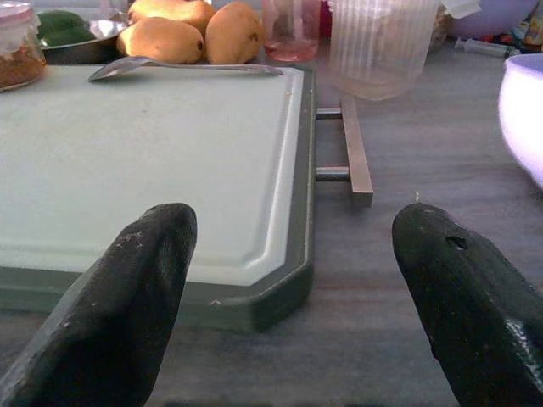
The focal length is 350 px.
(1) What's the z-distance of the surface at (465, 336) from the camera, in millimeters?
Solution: Approx. 66mm.
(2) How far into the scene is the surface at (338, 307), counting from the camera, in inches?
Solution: Approx. 5.6in.
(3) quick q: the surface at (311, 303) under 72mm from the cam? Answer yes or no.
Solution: No.
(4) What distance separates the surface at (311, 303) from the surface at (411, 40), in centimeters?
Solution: Approx. 26.0cm.
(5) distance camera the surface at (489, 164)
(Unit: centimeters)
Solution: Approx. 22.4cm.
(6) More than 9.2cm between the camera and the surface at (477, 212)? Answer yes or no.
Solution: Yes.
